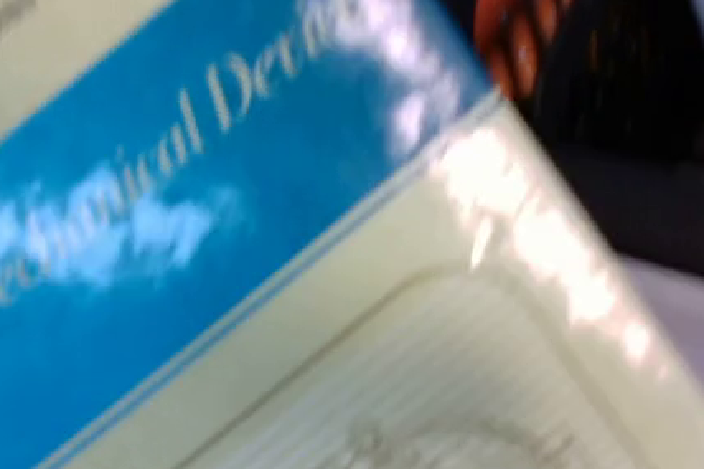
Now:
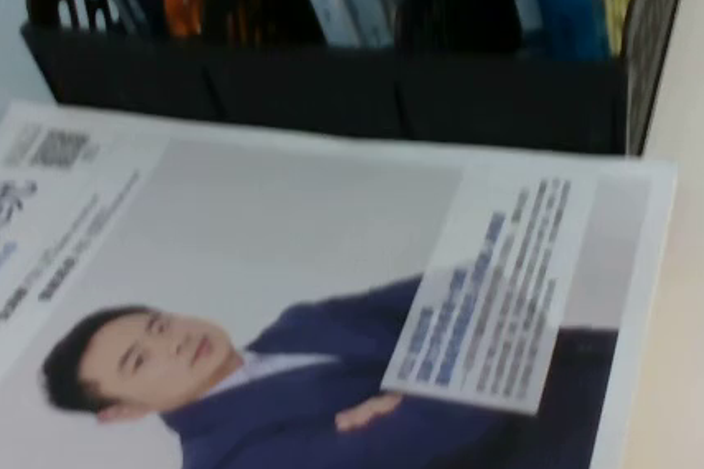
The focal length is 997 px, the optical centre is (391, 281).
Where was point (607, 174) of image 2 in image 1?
out of view
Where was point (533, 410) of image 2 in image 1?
out of view
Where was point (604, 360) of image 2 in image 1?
out of view
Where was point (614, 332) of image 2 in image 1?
out of view
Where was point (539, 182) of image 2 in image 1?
out of view
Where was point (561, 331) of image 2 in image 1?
out of view
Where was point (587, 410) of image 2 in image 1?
out of view
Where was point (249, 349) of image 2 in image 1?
out of view
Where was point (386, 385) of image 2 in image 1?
out of view
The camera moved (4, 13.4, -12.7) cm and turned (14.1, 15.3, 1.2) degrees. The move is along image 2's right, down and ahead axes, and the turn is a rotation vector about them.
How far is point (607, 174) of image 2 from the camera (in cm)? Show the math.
Match in image 1: out of view, so can't triangulate
Depth ≈ 37.0 cm
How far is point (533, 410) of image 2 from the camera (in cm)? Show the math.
Match in image 1: out of view, so can't triangulate
Depth ≈ 30.7 cm
